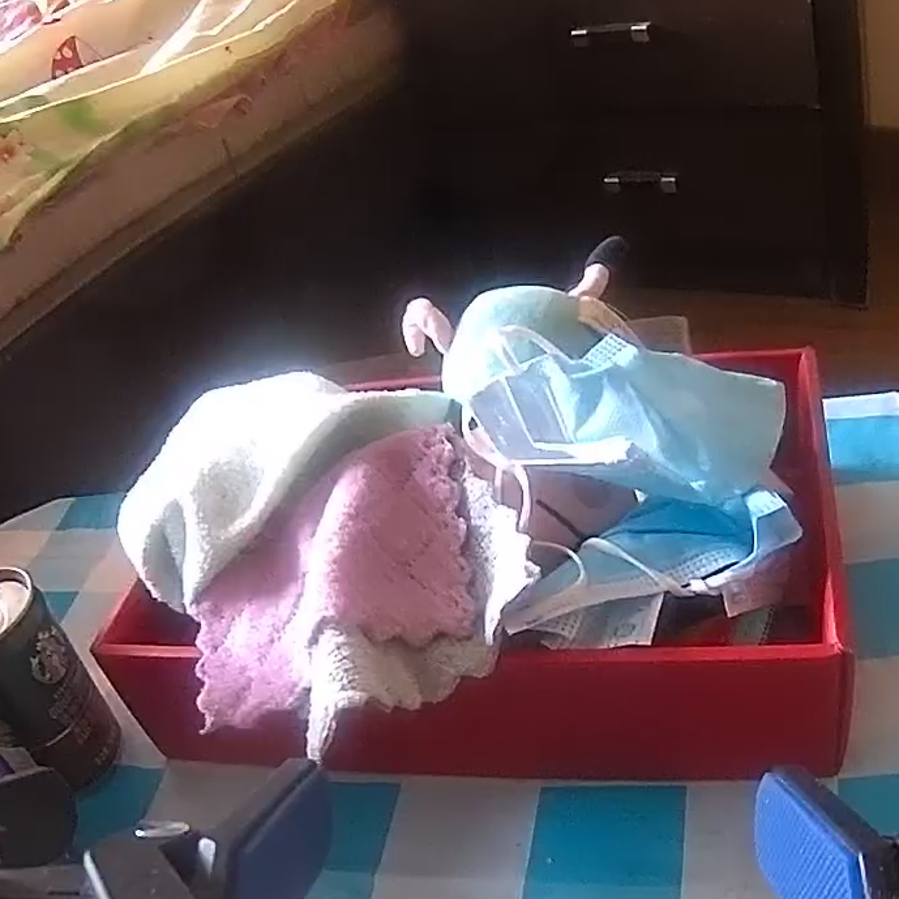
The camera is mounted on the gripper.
**Question:** A vertical line starts at the photo's centre and slides sideways. To reach a side edge without ever crossing the mask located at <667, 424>, which way should it slide, left or right?
**Answer:** Left.

**Question:** If an object sitting exactly at the photo's centre swapped places with the red box located at <632, 713>, which way would that object move, left or right?
**Answer:** Right.

